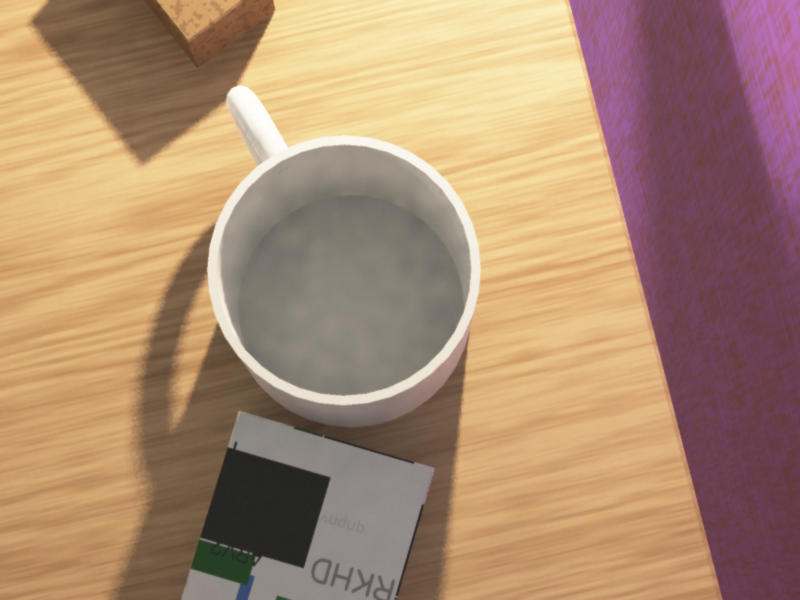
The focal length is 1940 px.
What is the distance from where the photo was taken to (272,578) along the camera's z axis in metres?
0.693

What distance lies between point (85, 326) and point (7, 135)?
0.264ft

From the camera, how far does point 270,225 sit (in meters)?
0.731

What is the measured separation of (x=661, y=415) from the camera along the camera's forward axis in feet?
2.395

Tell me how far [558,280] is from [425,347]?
0.057m

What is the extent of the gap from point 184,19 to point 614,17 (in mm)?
376

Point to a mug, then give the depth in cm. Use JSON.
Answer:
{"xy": [342, 273], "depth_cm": 73.4}

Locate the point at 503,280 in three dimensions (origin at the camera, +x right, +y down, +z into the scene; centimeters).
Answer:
(3.9, -0.7, 73.8)

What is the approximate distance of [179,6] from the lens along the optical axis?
716mm

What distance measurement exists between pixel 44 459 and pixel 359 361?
0.124m

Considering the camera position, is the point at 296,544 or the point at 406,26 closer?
the point at 296,544

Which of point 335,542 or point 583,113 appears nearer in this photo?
point 335,542

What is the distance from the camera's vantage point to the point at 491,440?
2.391 ft

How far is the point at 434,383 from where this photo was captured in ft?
2.264

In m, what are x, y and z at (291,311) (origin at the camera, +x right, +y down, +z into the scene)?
(-0.041, 0.004, 0.732)

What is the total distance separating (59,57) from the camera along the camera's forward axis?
75.1 centimetres

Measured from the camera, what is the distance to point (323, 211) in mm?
738
